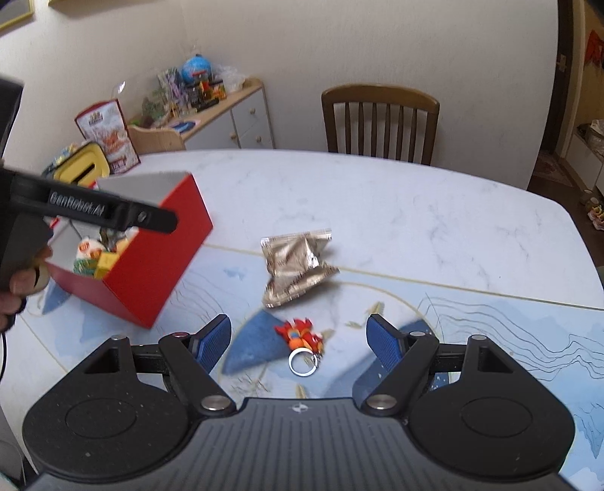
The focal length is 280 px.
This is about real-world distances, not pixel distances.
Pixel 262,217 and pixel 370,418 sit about 0.420 m from each other.
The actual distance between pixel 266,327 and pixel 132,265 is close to 0.177 m.
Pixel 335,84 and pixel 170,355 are 1.186 m apart.
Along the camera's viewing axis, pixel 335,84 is 0.998 m out.
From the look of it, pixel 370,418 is 0.051 m from the camera.
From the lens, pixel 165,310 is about 0.348 m away.
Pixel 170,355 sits 0.075 m from the camera.
